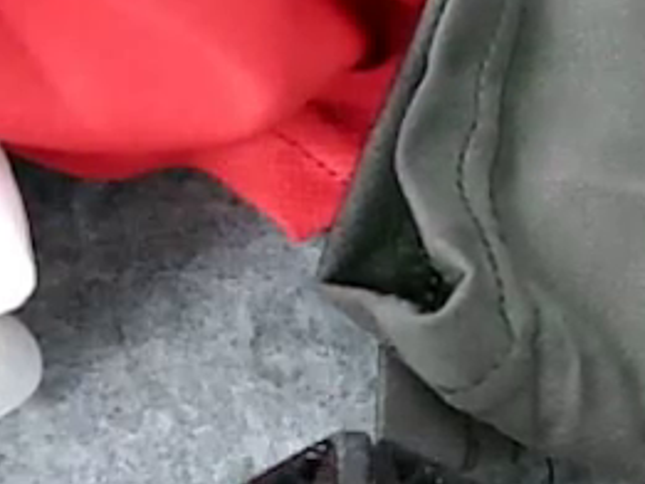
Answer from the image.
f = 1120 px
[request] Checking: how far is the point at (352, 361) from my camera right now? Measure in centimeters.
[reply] 16.9 centimeters
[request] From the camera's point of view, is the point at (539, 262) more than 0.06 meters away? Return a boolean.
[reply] True
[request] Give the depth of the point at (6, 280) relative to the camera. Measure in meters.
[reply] 0.144 meters
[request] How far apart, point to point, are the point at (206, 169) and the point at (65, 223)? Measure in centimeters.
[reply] 2.4 centimeters
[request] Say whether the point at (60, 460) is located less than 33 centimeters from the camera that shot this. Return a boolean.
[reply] True
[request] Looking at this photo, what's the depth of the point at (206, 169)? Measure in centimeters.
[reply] 16.9 centimeters
